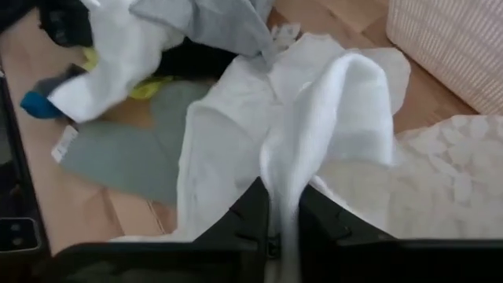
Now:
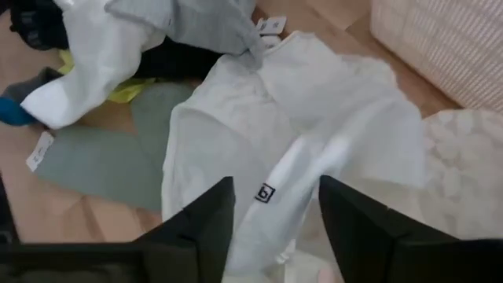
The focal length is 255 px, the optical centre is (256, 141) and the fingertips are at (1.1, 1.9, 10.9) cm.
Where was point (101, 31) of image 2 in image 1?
[125, 31]
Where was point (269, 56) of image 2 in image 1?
[280, 57]
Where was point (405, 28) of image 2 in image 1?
[420, 31]
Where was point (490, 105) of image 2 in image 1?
out of view
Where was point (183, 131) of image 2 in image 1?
[198, 128]
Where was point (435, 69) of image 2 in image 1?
[450, 73]
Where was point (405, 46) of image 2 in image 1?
[421, 49]
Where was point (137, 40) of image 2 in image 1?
[158, 40]
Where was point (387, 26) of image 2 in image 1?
[402, 29]
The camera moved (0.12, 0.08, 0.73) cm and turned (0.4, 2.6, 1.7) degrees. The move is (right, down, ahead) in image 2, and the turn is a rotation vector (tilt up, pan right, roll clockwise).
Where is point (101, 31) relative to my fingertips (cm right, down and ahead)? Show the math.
In image 1: (125, 31)
Lens distortion: small
With the camera's turn undone = (125, 31) rotated by (-0.4, -2.6, -1.7) degrees = (107, 35)
Shift in x = 107 - 101 = 6 px, too small to triangulate
Estimated depth ~ 24.9 cm
Right of the camera ~ -15.3 cm
Down from the camera ~ -10.8 cm
Offset = (right, down, depth) - fingertips = (-15.3, -10.8, 24.9) - (1.1, 1.9, 10.9) = (-16.4, -12.7, 14.0) cm
Between the fingers? no
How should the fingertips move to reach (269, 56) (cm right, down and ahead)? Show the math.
In image 1: (280, 57)
Lens distortion: small
With the camera's turn undone = (280, 57) rotated by (-0.4, -2.6, -1.7) degrees = (266, 59)
Shift in x = 266 - 269 = -3 px, too small to triangulate
Estimated depth ~ 26.2 cm
Right of the camera = (x - centre x) * depth / focal length = (269 - 256) * 26.2 / 255 = 1.3 cm
Down from the camera = (y - centre y) * depth / focal length = (56 - 141) * 26.2 / 255 = -8.7 cm
Offset = (right, down, depth) - fingertips = (1.3, -8.7, 26.2) - (1.1, 1.9, 10.9) = (0.2, -10.6, 15.3) cm
Between the fingers? no
